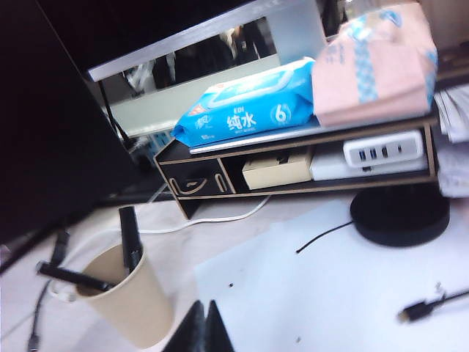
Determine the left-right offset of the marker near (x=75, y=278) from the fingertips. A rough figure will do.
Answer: Should be 15 centimeters left.
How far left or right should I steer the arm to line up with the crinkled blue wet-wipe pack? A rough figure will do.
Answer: Best guess: 4 centimeters right.
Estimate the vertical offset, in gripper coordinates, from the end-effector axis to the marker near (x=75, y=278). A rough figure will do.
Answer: The gripper should go 17 centimeters down.
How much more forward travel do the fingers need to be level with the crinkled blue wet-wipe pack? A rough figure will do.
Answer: Approximately 32 centimeters.
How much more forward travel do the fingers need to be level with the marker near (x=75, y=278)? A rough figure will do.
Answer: Close to 16 centimeters.
